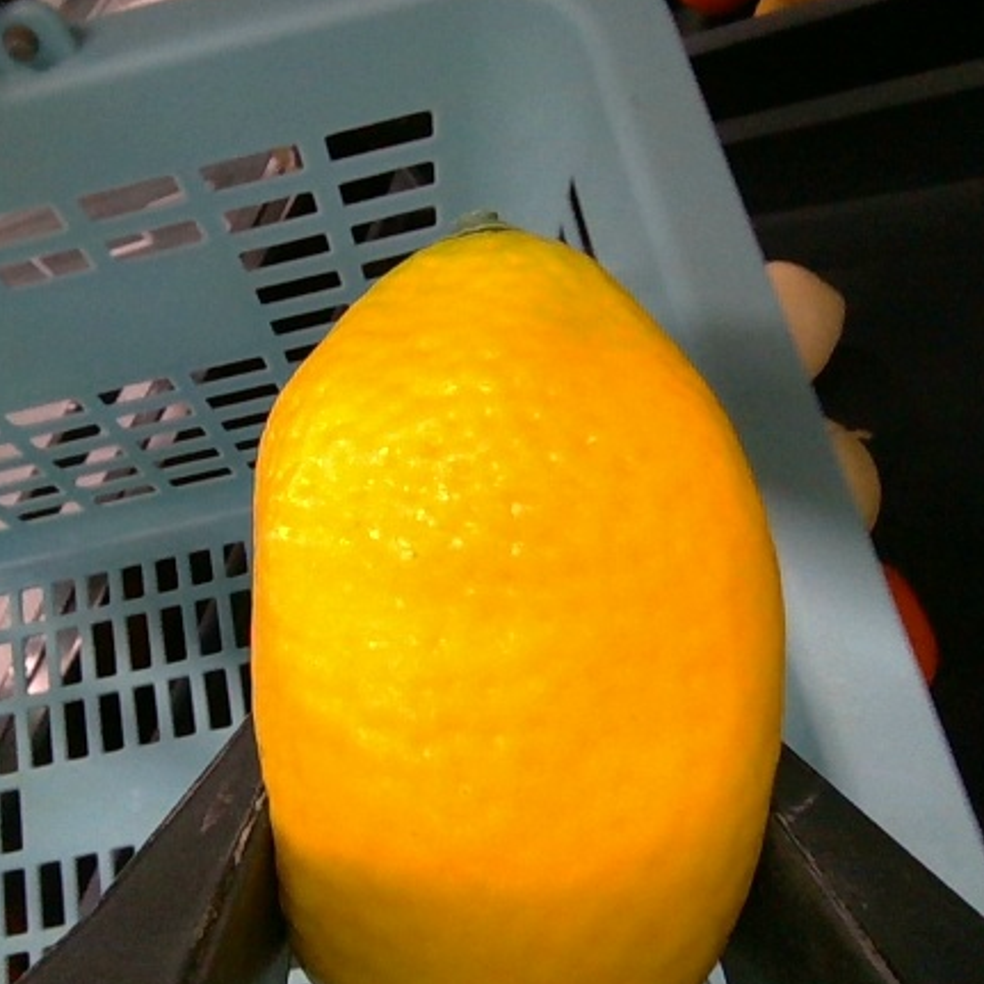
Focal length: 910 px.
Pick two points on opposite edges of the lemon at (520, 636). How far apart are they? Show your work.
True size ≈ 4.4 cm
Edge pixels: (252, 636), (784, 636)
Size in pixels = 784 − 252 = 532 px
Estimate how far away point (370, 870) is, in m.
0.07
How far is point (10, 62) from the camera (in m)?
0.18
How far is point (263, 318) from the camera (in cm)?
25.9
